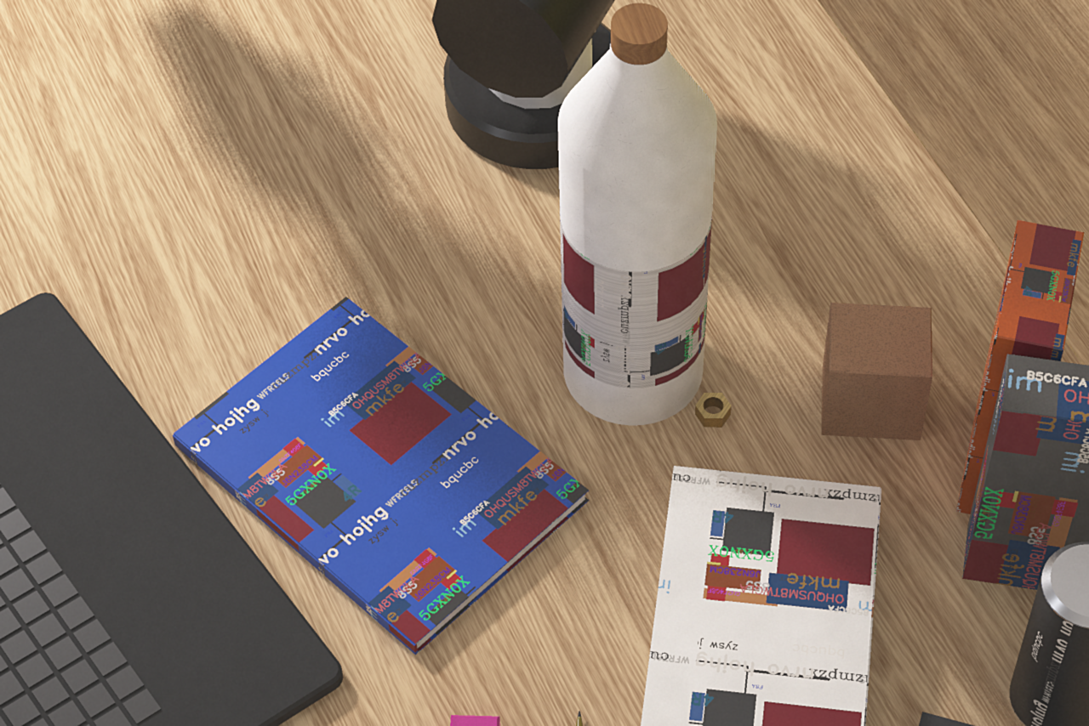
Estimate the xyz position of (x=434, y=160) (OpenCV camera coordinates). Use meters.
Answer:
(-0.074, -0.137, 1.633)

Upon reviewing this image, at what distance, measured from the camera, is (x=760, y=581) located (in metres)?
1.40

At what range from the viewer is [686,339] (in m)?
1.45

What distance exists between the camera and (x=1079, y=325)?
2389mm

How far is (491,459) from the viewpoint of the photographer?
147.6 centimetres

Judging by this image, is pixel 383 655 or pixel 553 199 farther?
pixel 553 199

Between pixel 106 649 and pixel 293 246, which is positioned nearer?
pixel 106 649

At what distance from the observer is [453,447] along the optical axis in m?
1.48

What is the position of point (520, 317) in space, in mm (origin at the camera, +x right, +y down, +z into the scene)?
(-16, -29, 1554)

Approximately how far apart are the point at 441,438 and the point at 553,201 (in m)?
0.21

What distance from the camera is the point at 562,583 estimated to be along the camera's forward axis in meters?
1.44

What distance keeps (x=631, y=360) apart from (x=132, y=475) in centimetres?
31.2

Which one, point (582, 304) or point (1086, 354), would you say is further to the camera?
point (1086, 354)

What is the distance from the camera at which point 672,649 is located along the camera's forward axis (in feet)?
4.51

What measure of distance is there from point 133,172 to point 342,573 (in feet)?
1.18

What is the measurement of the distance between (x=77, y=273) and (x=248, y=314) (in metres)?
0.12

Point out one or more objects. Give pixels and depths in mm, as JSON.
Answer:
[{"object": "nut", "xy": [715, 402], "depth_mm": 1506}, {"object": "book", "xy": [381, 473], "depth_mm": 1471}]

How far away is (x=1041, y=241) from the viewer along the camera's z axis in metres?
1.35
